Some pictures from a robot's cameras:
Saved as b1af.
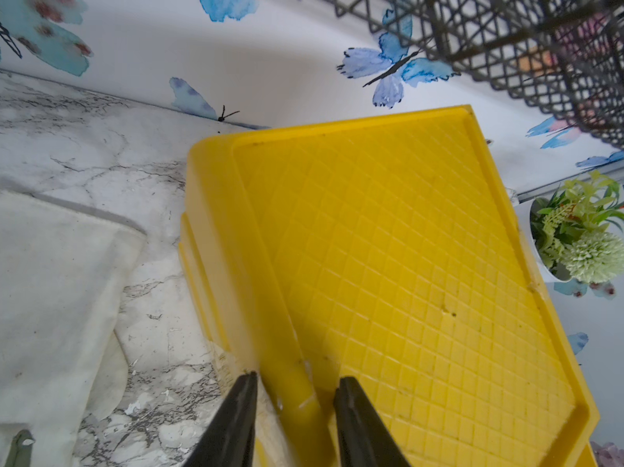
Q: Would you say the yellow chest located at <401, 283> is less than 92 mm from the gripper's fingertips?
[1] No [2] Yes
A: [2] Yes
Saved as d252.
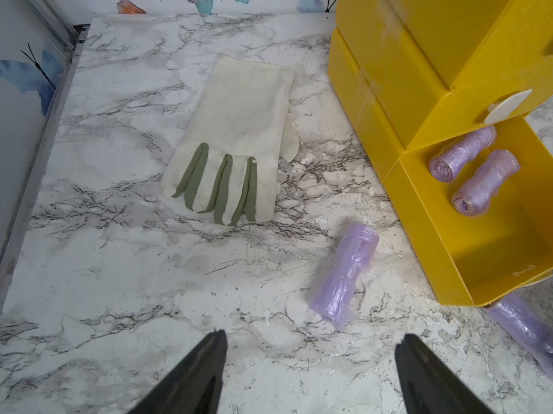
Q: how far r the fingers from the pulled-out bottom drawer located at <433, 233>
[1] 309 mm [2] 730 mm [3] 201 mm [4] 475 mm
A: [3] 201 mm
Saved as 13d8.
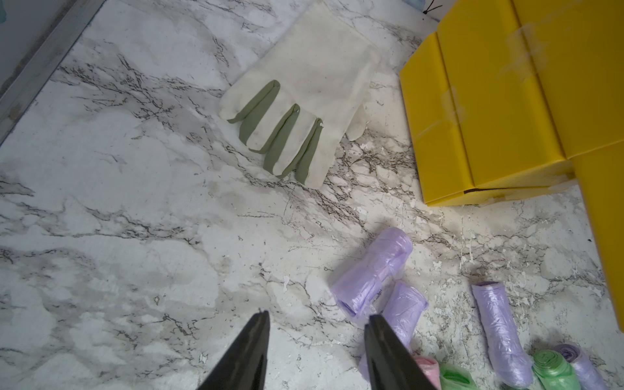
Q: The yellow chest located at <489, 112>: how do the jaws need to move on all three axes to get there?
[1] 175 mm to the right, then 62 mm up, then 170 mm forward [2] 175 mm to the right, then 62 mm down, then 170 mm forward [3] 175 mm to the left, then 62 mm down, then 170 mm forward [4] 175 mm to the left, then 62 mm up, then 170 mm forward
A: [1] 175 mm to the right, then 62 mm up, then 170 mm forward
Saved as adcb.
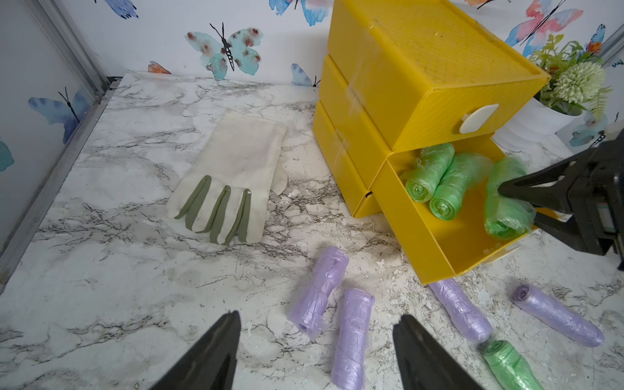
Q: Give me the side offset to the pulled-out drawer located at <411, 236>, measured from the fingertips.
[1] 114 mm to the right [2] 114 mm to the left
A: [1] 114 mm to the right
